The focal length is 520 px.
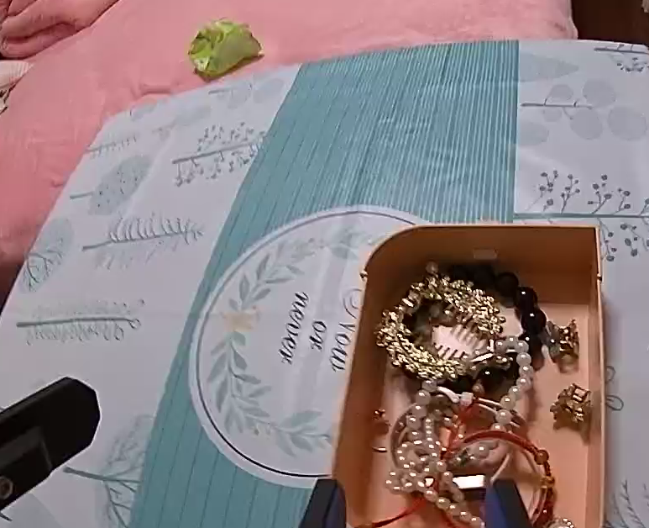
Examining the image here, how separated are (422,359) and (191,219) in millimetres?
268

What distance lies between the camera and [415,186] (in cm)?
38.3

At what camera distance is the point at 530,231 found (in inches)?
10.67

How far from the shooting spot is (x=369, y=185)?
0.399 meters

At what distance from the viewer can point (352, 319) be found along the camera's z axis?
33.2 centimetres

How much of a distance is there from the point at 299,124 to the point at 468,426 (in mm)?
332

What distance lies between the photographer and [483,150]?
384mm

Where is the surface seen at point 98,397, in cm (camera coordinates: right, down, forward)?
(-18.4, 9.7, 37.4)

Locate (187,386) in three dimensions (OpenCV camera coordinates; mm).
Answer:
(-99, 82, 348)

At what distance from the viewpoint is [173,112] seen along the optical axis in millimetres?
596

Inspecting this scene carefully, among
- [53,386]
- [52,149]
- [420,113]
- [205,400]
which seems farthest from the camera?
[52,149]

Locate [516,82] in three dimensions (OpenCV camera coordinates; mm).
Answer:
(165, -170, 424)

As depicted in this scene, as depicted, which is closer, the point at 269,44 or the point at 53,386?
the point at 53,386

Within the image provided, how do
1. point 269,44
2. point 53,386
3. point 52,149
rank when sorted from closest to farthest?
1. point 53,386
2. point 269,44
3. point 52,149

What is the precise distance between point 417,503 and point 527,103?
333 millimetres

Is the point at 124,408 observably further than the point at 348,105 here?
No

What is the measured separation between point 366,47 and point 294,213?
0.482 metres

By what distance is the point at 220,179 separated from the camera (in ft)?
1.546

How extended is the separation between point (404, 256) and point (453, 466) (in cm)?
12.7

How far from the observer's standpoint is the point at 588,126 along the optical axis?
36.8 cm

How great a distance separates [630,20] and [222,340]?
6.227 ft

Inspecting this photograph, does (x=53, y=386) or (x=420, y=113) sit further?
(x=420, y=113)

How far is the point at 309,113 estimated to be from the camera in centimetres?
48.7
